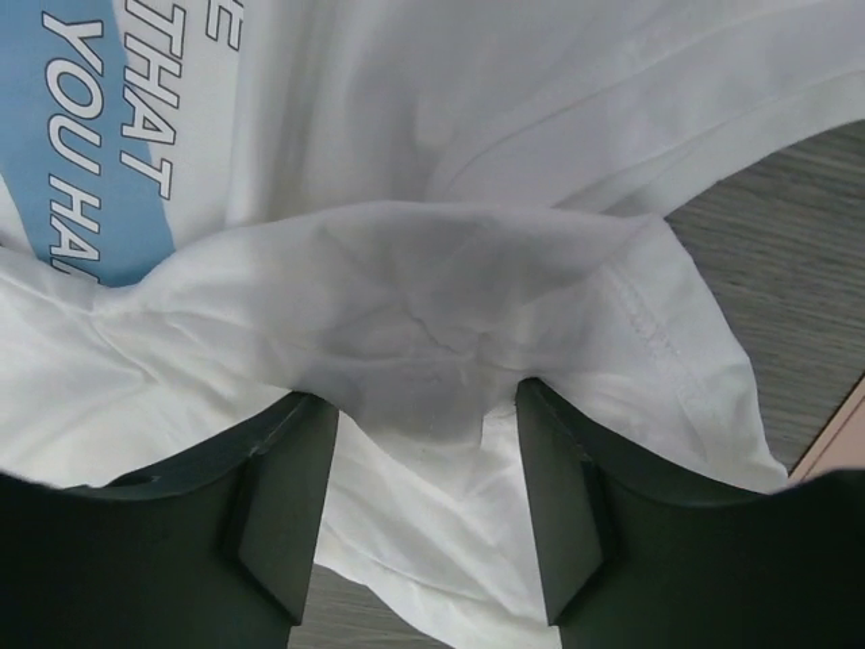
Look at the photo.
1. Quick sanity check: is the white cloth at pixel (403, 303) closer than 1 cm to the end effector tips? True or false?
False
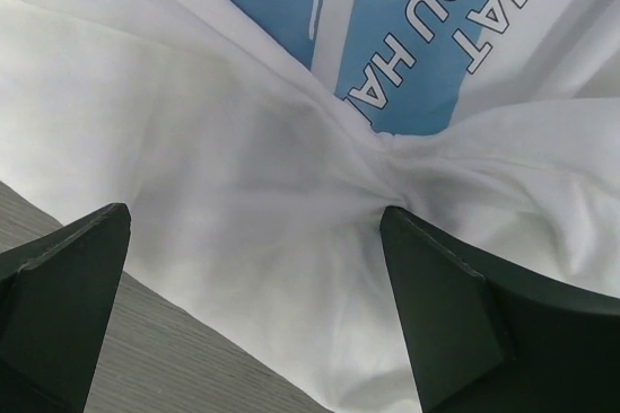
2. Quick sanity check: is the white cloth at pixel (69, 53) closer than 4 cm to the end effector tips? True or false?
False
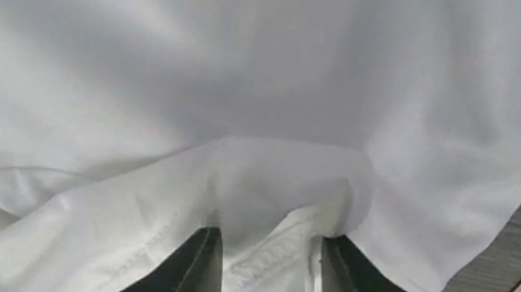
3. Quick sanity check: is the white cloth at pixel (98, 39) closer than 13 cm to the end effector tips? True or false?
True
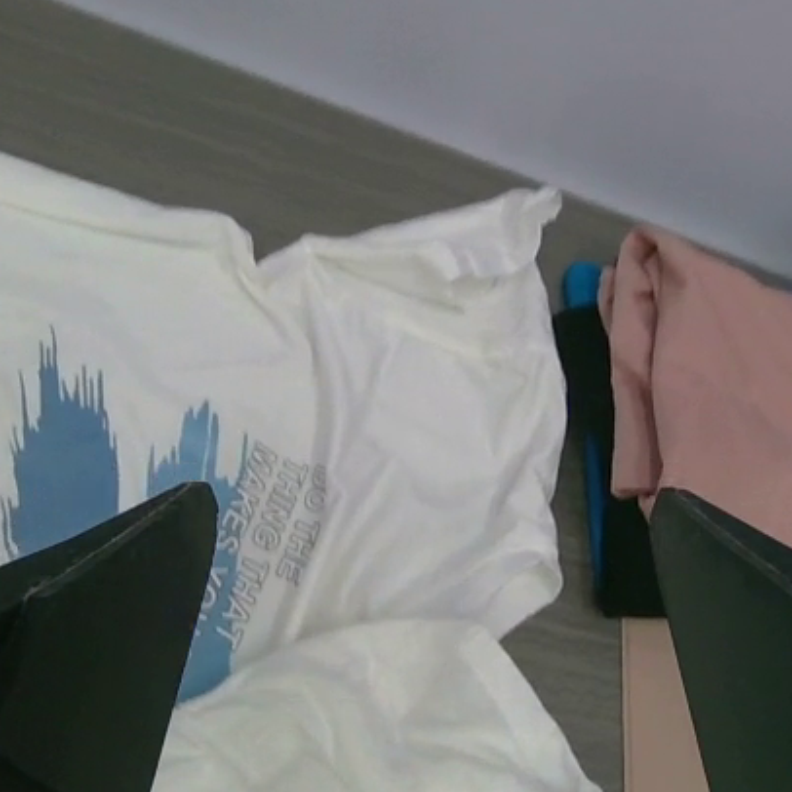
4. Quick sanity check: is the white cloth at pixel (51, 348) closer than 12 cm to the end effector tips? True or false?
False
